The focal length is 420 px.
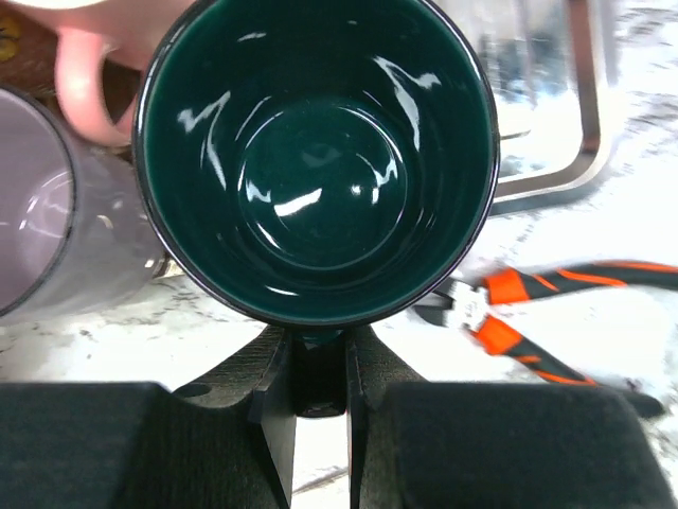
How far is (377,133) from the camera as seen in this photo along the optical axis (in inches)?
5.53

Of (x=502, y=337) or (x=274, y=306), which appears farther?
(x=502, y=337)

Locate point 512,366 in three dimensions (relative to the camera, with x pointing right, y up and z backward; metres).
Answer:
(0.103, -0.065, -0.251)

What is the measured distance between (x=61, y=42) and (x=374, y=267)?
0.423 feet

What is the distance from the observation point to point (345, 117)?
140mm

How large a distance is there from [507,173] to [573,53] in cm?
7.3

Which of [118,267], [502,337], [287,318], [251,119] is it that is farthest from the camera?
[502,337]

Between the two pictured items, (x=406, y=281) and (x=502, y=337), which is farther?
(x=502, y=337)

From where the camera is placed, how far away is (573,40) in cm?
22.5

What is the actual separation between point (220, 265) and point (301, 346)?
0.03m

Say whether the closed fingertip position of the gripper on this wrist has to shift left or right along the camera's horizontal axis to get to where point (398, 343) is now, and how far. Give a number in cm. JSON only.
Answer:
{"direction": "right", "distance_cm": 4.0}

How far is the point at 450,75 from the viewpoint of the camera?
0.11 metres

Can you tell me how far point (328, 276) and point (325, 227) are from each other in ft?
0.06

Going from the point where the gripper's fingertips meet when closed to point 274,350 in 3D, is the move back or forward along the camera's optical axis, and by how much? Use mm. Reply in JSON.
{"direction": "back", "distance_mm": 51}

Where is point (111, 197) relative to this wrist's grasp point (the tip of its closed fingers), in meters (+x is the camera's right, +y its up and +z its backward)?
(-0.086, 0.044, -0.017)

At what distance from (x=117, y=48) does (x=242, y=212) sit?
0.08 metres

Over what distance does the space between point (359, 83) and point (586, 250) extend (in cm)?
18.5

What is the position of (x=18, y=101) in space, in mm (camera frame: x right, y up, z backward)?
(-114, 56, -144)

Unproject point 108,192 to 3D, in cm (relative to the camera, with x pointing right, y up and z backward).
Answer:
(-9.3, 2.7, -16.4)

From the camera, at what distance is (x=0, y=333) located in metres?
0.24

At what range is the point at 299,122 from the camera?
14.2 centimetres

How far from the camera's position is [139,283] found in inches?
8.62

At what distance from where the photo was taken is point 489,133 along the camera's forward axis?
0.10m

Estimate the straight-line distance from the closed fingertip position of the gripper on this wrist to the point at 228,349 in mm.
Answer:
120

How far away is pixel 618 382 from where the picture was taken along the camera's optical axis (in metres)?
0.25

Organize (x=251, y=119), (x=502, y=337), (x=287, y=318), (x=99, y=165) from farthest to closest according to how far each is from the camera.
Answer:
(x=502, y=337)
(x=99, y=165)
(x=251, y=119)
(x=287, y=318)

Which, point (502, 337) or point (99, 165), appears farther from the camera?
point (502, 337)
